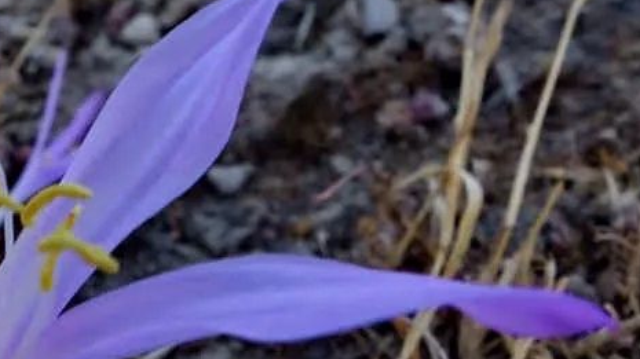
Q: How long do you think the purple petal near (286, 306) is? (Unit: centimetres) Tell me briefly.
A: around 3.5 centimetres
